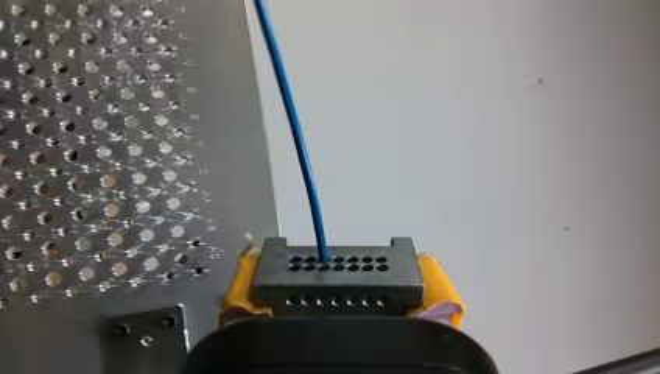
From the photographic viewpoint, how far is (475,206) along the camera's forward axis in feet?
1.335

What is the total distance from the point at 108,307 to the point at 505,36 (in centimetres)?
39.5

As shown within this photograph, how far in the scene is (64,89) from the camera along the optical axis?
0.316 metres

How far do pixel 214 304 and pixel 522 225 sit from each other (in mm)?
272

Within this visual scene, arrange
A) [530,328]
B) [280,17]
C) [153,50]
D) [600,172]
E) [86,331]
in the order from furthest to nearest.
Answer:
[600,172], [530,328], [280,17], [153,50], [86,331]

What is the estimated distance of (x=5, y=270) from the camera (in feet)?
0.975

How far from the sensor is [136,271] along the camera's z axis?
31.9cm

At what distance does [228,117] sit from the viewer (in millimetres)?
347

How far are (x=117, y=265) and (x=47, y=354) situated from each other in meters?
0.068

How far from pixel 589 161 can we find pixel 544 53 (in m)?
0.110

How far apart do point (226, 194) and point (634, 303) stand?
399 mm

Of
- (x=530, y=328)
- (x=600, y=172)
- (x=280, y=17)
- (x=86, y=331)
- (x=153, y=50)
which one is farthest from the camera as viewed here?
(x=600, y=172)

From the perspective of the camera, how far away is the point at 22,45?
0.311 metres

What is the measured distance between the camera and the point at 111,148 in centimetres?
32.1

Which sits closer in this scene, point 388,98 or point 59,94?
point 59,94

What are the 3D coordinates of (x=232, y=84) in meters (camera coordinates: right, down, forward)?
(-0.074, -0.086, 0.350)

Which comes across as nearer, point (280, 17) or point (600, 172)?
point (280, 17)

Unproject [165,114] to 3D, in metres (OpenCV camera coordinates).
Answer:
(-0.118, -0.061, 0.334)

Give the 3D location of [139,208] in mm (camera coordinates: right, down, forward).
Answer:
(-133, 5, 323)

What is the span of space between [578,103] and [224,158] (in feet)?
1.102

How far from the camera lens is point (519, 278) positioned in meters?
0.415

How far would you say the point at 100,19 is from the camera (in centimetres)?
32.7

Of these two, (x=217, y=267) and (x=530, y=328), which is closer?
(x=217, y=267)
